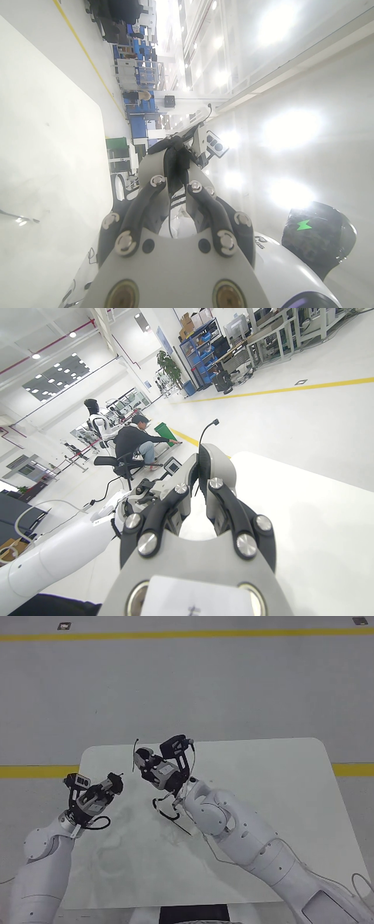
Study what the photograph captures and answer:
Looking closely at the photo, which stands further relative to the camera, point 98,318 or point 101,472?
point 98,318

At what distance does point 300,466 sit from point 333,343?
2.697 meters

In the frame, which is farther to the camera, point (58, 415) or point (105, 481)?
point (58, 415)

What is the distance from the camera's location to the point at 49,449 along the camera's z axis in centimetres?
518.5

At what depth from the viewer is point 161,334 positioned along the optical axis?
4190 millimetres

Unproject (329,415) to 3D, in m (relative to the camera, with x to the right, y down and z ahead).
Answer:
(1.274, -0.353, 1.265)

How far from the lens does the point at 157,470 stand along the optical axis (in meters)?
2.354

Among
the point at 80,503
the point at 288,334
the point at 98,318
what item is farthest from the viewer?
the point at 98,318

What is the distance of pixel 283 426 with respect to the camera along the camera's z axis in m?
1.491

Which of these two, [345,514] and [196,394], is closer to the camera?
[345,514]

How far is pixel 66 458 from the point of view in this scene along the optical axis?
5301mm

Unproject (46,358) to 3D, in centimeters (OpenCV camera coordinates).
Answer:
(-542.5, -335.5, 462.1)

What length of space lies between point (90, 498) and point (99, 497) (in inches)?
18.30

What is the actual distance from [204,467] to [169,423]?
4201mm

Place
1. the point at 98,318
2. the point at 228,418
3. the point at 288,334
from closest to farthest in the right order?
the point at 228,418 < the point at 288,334 < the point at 98,318

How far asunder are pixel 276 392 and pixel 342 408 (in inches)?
39.37

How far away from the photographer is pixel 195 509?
18.57 inches

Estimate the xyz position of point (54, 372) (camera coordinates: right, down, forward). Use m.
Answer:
(-5.495, -3.037, 4.967)

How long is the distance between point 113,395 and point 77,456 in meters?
3.016

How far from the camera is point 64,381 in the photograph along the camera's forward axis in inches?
203.39

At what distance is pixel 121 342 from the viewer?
17.839 ft

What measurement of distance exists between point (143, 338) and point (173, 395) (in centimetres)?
251.7

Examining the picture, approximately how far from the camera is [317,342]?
2504mm
